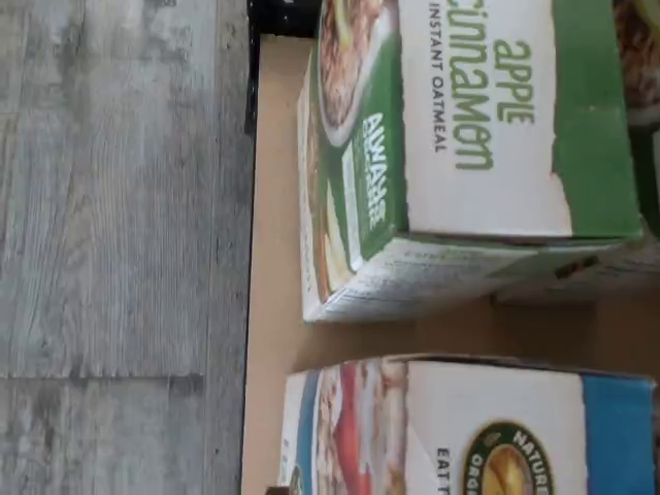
<question>Work out how far the green-and-white oatmeal carton at [454, 155] is from the camera's viewpoint. Answer in centimetres. A rough figure will do. Digits only.</question>
<answer>15</answer>
<question>I'd like the distance from the camera to pixel [451, 316]. Answer in centimetres. A rough figure will do. Digits only.</question>
<answer>35</answer>
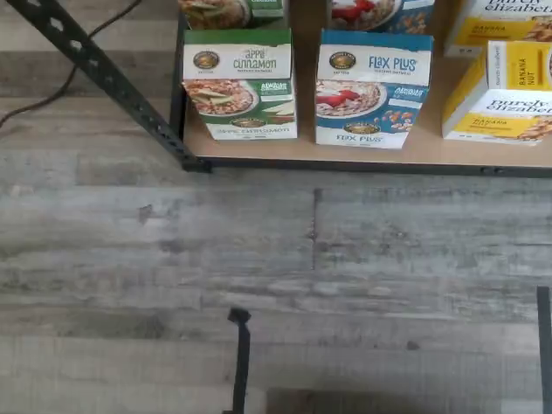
<question>Work out how far pixel [166, 316] is from the camera's viewpoint. Answer in centimetres. A rough figure will do. Digits only.</question>
<answer>84</answer>
<question>I'd like the distance from the camera to pixel [426, 254]. Answer in centimetres. A rough figure will do. Digits only.</question>
<answer>82</answer>
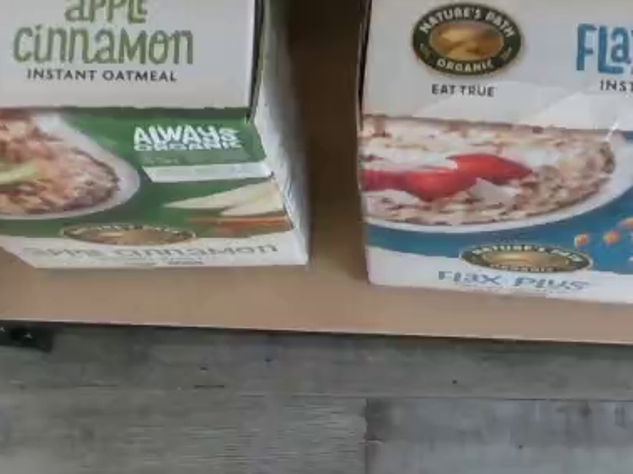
<question>Work out how far pixel [39, 67] is from the camera's viewpoint. Answer in centimetres. A rough figure will do. Digits only.</question>
<answer>28</answer>
<question>I'd like the distance from the camera to the bottom shelf at [327, 310]. Answer in centimetres. A rough figure will do. Digits only.</question>
<answer>46</answer>
